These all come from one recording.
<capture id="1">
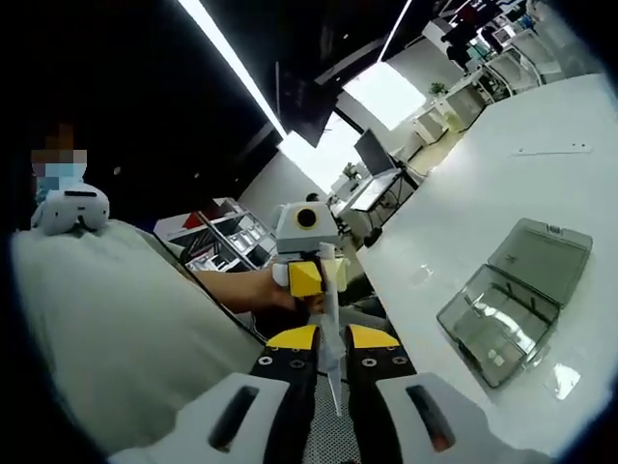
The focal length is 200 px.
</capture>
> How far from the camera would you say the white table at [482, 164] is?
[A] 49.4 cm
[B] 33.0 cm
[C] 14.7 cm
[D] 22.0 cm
[A] 49.4 cm
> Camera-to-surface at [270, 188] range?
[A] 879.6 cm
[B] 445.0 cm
[B] 445.0 cm
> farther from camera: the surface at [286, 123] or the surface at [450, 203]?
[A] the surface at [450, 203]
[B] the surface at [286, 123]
[B] the surface at [286, 123]
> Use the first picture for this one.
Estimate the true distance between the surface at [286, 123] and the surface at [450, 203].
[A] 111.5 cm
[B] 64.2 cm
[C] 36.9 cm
[A] 111.5 cm
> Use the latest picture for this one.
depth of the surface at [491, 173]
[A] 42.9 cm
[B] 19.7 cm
[A] 42.9 cm
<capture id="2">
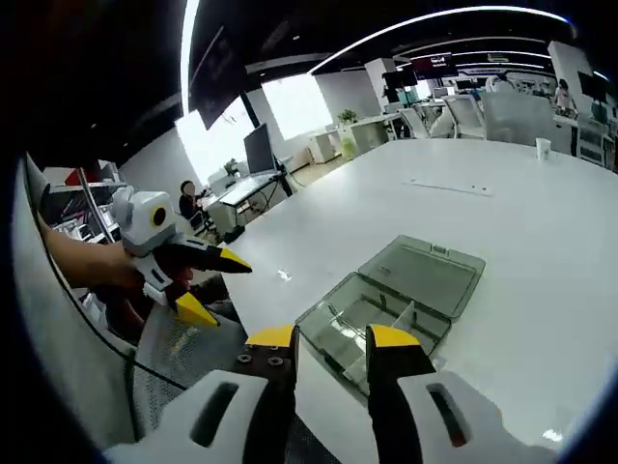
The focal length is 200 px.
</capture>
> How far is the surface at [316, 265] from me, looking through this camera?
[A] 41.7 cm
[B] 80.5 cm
[A] 41.7 cm
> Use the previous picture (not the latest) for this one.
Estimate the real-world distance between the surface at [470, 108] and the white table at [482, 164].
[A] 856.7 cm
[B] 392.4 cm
[B] 392.4 cm
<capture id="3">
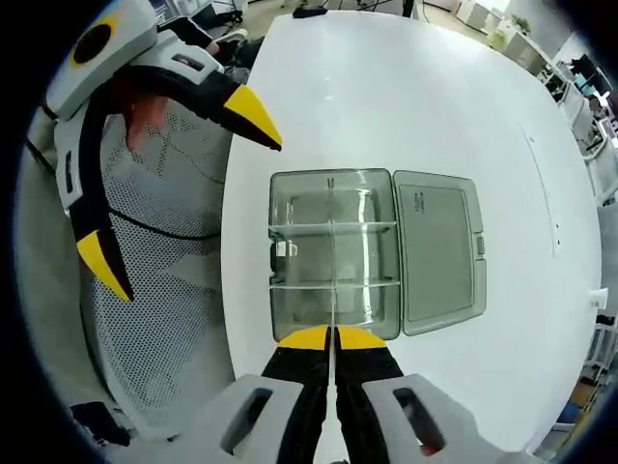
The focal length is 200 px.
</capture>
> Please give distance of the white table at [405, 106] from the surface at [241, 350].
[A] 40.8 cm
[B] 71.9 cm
[A] 40.8 cm
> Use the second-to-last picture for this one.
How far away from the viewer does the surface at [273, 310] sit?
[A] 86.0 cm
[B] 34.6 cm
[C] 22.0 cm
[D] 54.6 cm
[B] 34.6 cm
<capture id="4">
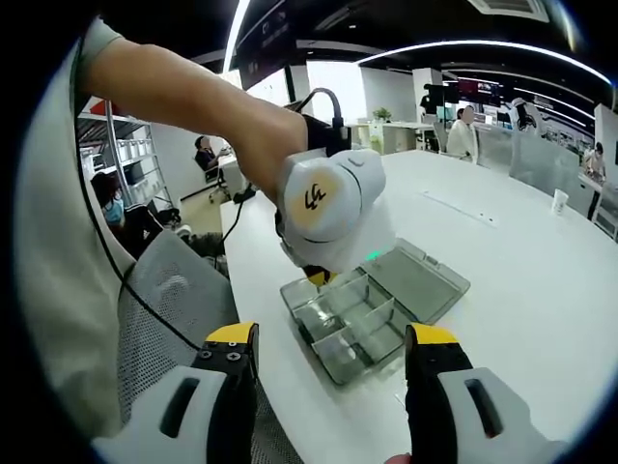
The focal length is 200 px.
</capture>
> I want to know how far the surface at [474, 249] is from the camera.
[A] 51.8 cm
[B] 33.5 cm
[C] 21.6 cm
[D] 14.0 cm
[B] 33.5 cm
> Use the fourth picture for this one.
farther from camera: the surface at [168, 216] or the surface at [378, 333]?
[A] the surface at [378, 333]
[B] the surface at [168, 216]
[B] the surface at [168, 216]
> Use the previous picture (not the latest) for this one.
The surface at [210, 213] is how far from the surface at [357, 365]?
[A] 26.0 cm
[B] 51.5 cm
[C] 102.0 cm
[A] 26.0 cm
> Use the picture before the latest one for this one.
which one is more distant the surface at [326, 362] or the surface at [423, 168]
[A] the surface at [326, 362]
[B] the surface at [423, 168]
[B] the surface at [423, 168]
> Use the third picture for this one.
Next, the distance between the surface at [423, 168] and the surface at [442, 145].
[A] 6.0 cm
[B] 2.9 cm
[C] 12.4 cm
[A] 6.0 cm
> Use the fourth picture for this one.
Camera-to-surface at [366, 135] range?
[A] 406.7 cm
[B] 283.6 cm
[A] 406.7 cm
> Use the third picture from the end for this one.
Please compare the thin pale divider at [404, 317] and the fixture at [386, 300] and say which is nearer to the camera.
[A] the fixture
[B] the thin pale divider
[B] the thin pale divider
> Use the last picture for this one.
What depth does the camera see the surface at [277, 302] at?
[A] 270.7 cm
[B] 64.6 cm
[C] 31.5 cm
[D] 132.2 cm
[C] 31.5 cm
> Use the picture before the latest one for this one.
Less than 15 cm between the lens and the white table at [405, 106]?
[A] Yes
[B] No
[B] No
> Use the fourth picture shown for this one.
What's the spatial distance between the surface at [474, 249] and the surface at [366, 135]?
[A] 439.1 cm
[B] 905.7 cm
[A] 439.1 cm
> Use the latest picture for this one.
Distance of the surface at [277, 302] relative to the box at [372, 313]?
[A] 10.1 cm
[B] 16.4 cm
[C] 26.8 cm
[B] 16.4 cm
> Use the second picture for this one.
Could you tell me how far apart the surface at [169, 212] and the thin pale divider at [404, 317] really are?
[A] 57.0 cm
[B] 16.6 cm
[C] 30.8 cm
[C] 30.8 cm
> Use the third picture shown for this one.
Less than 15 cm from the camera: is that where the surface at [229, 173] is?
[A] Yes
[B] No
[B] No
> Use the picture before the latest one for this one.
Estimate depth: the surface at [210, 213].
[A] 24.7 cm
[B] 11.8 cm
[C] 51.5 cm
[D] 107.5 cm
[A] 24.7 cm
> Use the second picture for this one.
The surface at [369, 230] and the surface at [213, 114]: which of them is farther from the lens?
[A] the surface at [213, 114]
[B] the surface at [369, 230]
[A] the surface at [213, 114]
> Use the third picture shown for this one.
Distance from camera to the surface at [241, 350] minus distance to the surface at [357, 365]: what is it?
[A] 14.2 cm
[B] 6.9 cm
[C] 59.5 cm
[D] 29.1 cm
[A] 14.2 cm
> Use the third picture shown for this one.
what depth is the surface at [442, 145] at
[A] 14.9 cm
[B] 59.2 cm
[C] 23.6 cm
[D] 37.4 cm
[C] 23.6 cm
